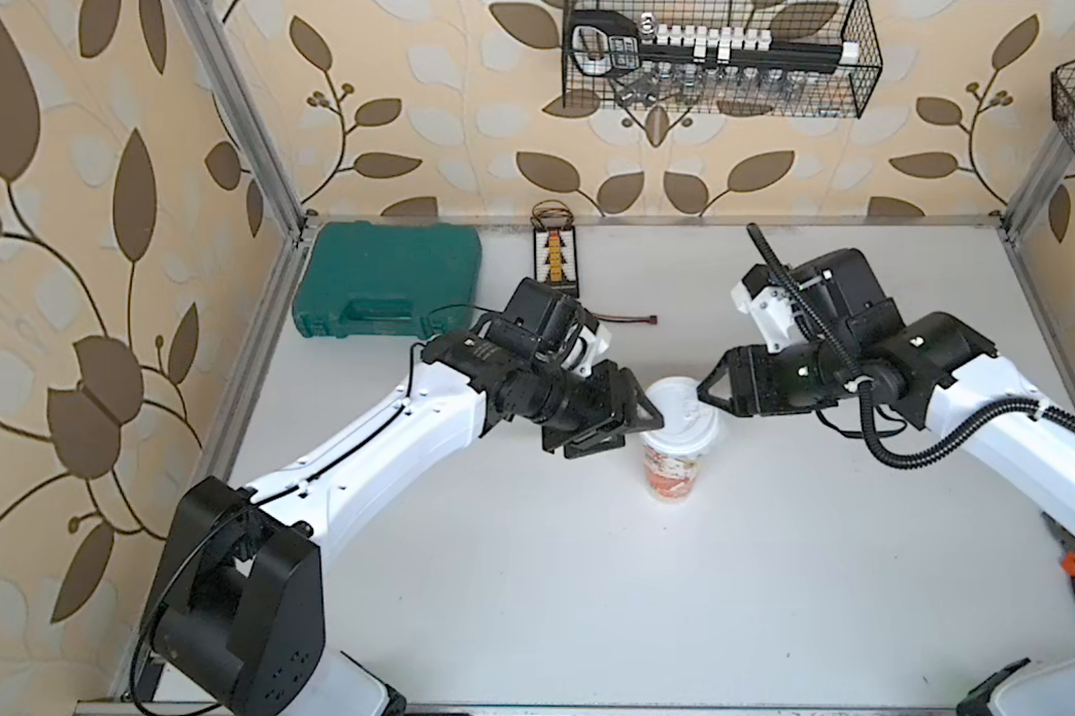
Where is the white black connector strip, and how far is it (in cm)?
(681, 39), 83.1 cm
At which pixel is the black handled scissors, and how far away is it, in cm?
(613, 24), 81.8 cm
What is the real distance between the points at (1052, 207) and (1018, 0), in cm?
37.7
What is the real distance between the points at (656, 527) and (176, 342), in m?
0.649
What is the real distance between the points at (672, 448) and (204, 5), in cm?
80.8
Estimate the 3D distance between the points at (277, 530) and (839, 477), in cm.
68.9
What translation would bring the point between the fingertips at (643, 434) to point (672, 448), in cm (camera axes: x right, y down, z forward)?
3.0, 1.3, -1.3
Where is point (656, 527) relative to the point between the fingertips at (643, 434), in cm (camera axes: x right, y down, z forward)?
2.0, 13.3, 10.6
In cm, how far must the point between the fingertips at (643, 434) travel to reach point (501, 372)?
25.7
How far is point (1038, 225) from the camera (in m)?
1.237
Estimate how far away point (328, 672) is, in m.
0.553
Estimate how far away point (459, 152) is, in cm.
116.9
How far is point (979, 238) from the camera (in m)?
1.236
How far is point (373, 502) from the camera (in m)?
0.508
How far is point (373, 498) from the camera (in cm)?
50.6
